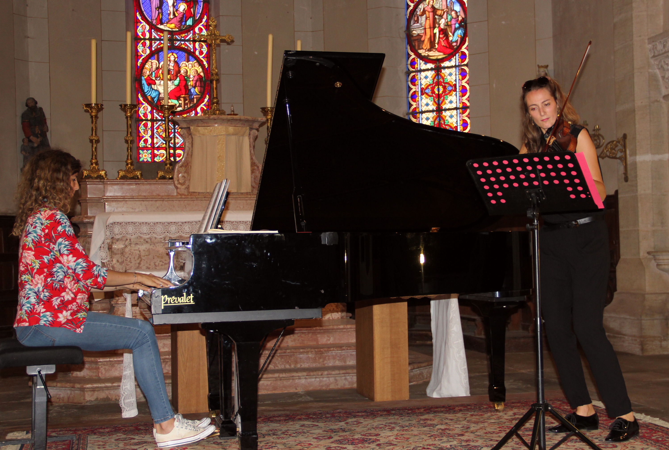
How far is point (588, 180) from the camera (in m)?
2.34
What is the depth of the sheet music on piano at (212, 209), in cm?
305.9
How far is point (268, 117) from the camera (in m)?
4.94
